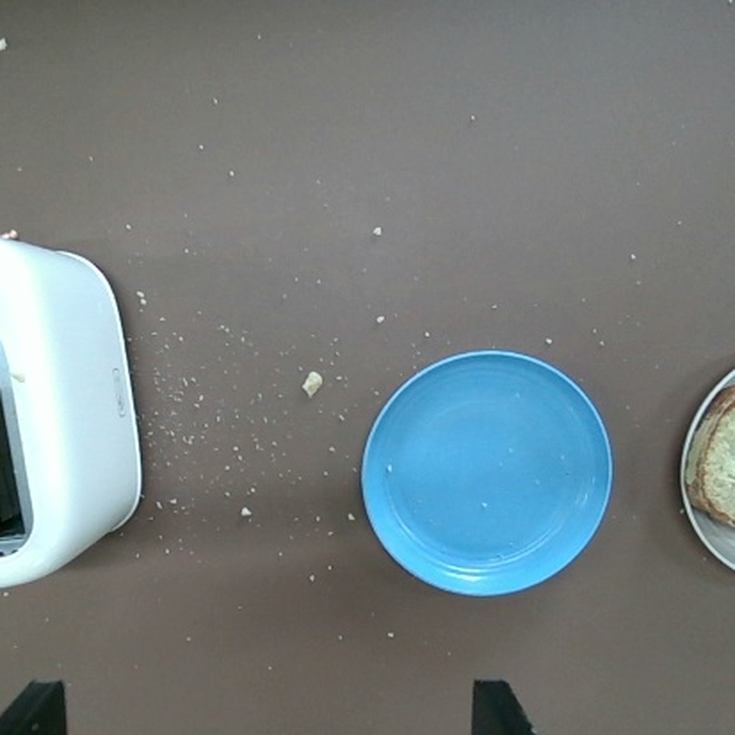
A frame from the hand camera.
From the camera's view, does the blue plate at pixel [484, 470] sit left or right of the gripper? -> right
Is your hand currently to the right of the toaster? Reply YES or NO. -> YES.
